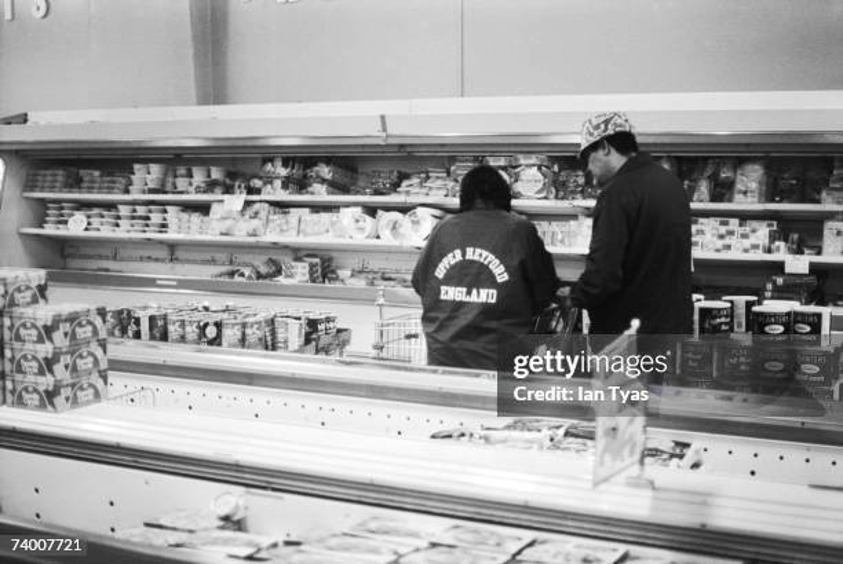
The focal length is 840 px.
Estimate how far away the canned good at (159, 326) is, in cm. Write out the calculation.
Opposite edges: (159, 311), (158, 341)
Real size ≈ 13.1 cm
Size in the image = √((159 - 158)² + (341 - 311)²) = 30 px
Distance = focal length · real size / size in the image = 840 · 13.1 / 30 = 366.8 cm
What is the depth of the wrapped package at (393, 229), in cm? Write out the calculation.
Opposite edges: (376, 227), (410, 227)
Real size ≈ 23.7 cm
Size in the image = 410 - 376 = 34 px
Distance = focal length · real size / size in the image = 840 · 23.7 / 34 = 585.5 cm
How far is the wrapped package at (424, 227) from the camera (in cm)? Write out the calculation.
Opposite edges: (406, 215), (445, 215)
Real size ≈ 27.6 cm
Size in the image = 445 - 406 = 39 px
Distance = focal length · real size / size in the image = 840 · 27.6 / 39 = 594.5 cm
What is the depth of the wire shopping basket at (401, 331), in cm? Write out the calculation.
Opposite edges: (398, 289), (398, 362)
Real size ≈ 34.1 cm
Size in the image = 362 - 289 = 73 px
Distance = focal length · real size / size in the image = 840 · 34.1 / 73 = 392.4 cm
